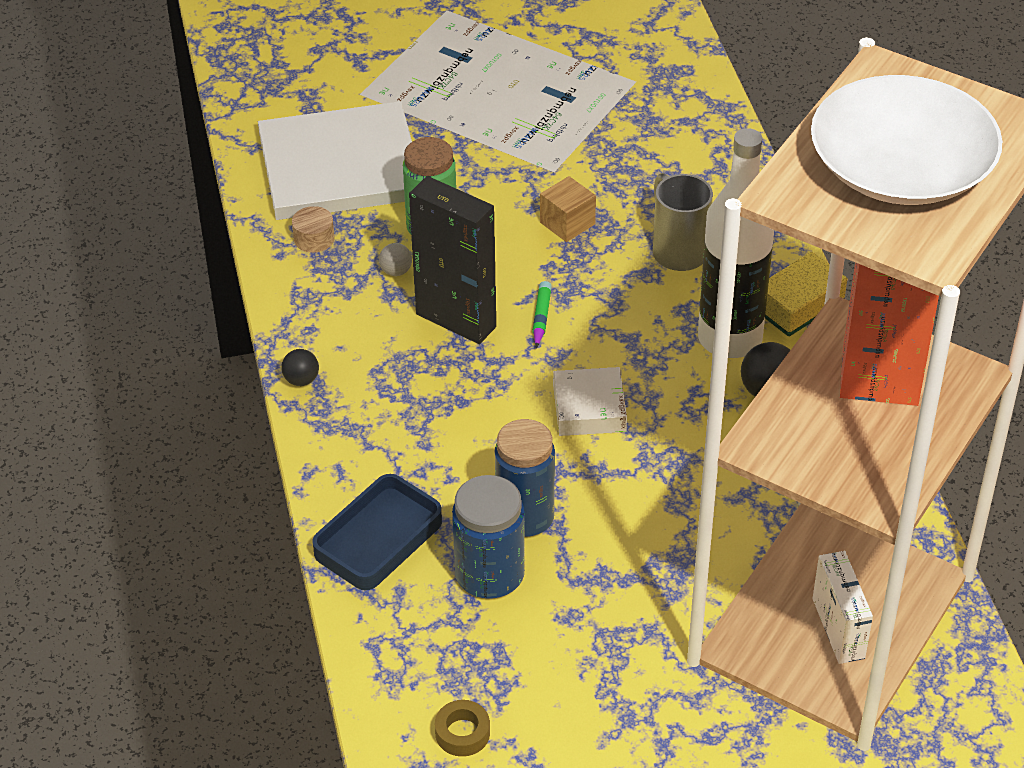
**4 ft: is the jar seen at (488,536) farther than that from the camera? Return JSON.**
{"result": true}

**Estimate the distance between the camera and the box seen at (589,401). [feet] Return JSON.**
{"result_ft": 8.0}

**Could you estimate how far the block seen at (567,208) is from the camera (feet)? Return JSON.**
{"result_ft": 8.7}

